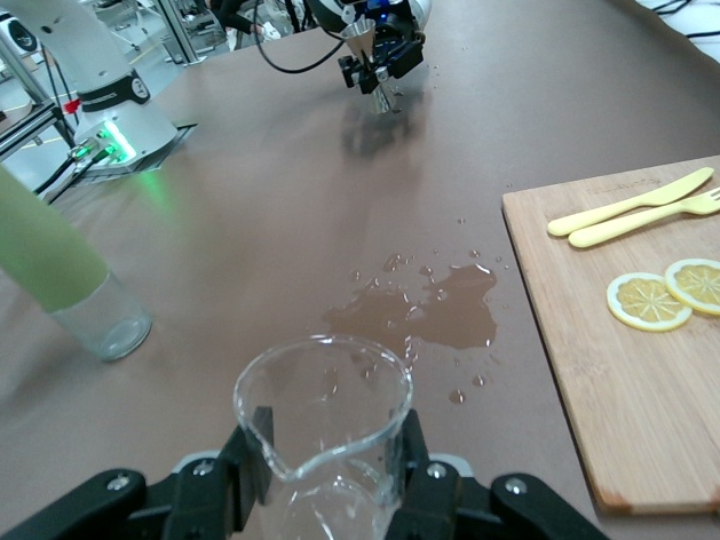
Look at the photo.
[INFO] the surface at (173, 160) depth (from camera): 877 mm
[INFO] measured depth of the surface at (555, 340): 343 mm
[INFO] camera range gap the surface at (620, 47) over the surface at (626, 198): 299 mm
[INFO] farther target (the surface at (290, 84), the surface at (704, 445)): the surface at (290, 84)
